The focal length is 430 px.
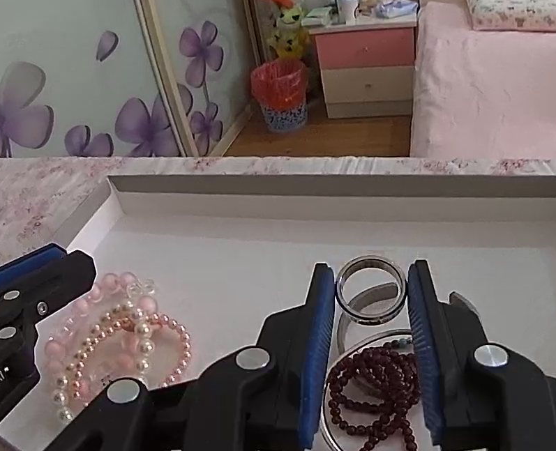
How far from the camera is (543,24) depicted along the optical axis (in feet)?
4.016

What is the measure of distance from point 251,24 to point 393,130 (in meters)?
0.985

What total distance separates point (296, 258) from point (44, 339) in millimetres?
174

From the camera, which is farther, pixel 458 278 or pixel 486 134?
pixel 486 134

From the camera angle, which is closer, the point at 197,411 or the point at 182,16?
the point at 197,411

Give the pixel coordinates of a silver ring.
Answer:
[370, 281]

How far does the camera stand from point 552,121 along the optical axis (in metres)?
0.825

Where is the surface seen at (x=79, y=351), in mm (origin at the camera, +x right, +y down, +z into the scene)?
(-110, 70, 209)

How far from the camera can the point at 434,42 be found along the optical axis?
1336 millimetres

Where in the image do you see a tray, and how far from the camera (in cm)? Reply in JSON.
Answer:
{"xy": [345, 196], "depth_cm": 25.8}

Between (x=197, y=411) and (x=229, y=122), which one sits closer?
(x=197, y=411)

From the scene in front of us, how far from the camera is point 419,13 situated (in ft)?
5.424

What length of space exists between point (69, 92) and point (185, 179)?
1046 mm

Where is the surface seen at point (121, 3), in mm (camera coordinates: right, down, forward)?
(-564, -709, 1247)

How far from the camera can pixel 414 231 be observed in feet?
0.796

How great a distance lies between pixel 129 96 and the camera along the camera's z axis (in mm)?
1363

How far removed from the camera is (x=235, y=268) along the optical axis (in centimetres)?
25.7

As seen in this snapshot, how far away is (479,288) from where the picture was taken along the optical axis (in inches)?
7.92

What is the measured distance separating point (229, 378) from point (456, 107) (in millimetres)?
1041
